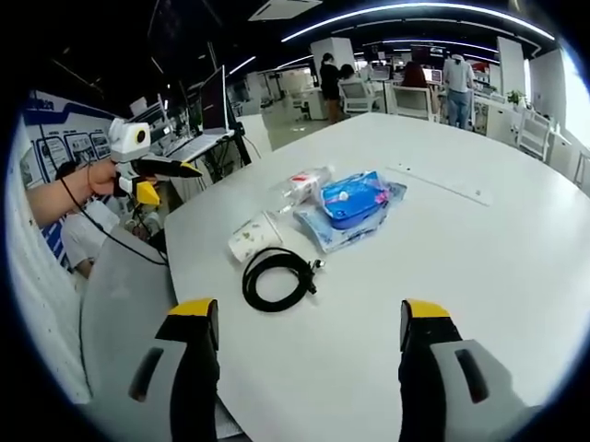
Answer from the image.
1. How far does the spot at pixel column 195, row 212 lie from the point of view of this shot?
52.2 cm.
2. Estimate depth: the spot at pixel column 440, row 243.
26.5 cm.
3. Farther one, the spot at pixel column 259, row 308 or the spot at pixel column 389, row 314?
The spot at pixel column 259, row 308.
